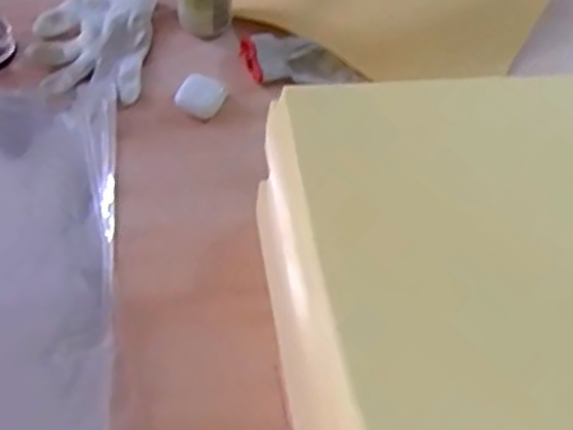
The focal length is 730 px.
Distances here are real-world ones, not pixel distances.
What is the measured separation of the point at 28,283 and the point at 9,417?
12.0 cm

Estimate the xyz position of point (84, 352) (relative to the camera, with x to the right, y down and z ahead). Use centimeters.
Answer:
(-17.3, 11.7, 64.5)

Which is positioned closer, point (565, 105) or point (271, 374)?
point (565, 105)

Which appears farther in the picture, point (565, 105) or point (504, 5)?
point (504, 5)

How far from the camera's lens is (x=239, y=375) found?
2.182 ft

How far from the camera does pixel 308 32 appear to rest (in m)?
0.84

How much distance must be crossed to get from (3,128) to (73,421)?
12.81 inches

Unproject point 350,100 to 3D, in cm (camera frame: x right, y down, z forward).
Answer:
(4.9, -8.9, 55.2)

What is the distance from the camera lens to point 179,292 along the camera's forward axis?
0.69 metres

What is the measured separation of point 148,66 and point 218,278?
0.27 m

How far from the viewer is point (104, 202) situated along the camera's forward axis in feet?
2.39

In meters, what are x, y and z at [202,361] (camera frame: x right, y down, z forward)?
(-0.075, 0.129, 0.668)

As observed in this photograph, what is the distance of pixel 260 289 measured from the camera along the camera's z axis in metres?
0.71

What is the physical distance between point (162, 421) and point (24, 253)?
206 millimetres

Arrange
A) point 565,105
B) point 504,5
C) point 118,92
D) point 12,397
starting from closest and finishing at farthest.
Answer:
1. point 565,105
2. point 12,397
3. point 118,92
4. point 504,5

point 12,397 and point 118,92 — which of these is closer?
point 12,397

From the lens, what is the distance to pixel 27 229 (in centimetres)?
70.9

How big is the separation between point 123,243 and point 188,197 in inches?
3.19

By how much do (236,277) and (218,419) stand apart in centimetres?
13.3

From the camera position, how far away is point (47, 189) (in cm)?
73.3

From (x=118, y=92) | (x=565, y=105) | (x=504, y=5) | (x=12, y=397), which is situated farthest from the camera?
(x=504, y=5)

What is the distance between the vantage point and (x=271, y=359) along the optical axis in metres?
0.68

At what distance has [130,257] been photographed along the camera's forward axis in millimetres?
703
